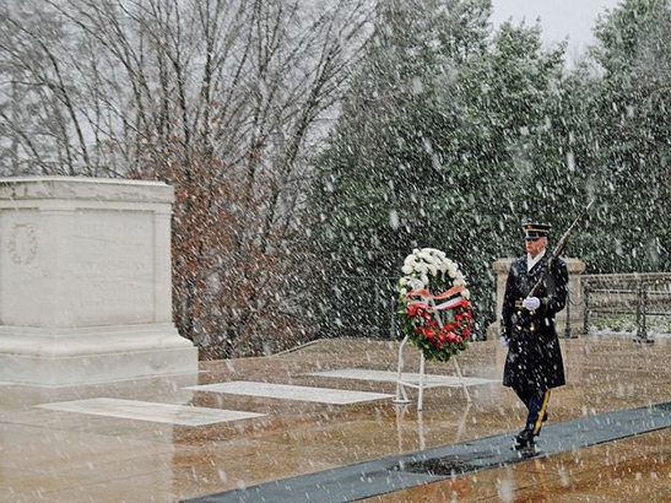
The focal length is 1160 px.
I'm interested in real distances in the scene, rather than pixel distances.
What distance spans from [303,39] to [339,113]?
2.41m

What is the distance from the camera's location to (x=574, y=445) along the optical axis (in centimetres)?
986

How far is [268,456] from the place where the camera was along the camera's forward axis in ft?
30.9

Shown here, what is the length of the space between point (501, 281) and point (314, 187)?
9.36 meters

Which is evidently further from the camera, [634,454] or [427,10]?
[427,10]

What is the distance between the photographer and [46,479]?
28.0 feet

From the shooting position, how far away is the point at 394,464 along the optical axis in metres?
9.03

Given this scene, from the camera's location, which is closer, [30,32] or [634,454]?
[634,454]

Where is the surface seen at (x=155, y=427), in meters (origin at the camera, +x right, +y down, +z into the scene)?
(-1.71, 1.67, 11.09)

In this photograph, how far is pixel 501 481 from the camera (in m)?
8.32

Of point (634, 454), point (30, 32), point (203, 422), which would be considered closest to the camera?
point (634, 454)

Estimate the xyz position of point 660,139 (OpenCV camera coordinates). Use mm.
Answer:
(9829, -3394, 34983)

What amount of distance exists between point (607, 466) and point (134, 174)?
19.7m

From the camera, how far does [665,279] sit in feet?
107

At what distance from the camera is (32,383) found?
14.4 m

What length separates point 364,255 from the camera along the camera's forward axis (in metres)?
31.5

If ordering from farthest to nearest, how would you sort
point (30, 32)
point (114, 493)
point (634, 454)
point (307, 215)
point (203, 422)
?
point (307, 215)
point (30, 32)
point (203, 422)
point (634, 454)
point (114, 493)

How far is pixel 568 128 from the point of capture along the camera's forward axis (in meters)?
34.1

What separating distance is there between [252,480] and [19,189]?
7701mm

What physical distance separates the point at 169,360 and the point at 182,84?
45.0 feet

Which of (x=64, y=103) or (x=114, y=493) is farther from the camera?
(x=64, y=103)

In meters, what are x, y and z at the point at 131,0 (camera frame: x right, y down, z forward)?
(-4.89, -6.03, 28.07)

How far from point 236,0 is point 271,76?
86.8 inches
